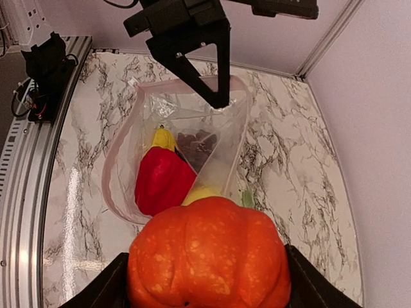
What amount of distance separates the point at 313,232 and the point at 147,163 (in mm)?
396

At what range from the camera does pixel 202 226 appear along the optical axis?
80 mm

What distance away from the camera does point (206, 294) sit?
6.1 centimetres

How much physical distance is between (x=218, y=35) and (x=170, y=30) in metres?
0.04

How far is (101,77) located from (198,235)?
20.64 inches

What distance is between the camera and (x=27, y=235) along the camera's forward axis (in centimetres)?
29.3

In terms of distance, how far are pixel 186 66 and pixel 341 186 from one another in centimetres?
54.4

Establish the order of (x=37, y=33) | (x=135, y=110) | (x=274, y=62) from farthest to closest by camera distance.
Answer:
(x=274, y=62), (x=37, y=33), (x=135, y=110)

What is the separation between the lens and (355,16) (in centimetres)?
46.9

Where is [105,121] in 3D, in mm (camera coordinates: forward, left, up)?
(436, 200, 65)

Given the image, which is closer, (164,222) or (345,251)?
(164,222)

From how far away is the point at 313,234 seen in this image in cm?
43.1

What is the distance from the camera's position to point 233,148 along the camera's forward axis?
189mm

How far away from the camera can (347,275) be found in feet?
1.31

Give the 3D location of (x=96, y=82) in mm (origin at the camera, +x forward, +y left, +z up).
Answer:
(478, 253, 171)

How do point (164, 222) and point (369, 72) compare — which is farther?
point (369, 72)

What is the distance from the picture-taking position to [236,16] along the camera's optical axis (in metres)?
0.55
